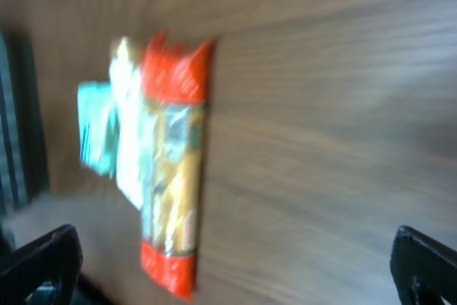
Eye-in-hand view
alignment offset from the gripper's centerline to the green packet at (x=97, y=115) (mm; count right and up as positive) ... (-182, -91)
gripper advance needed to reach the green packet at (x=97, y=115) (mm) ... 314
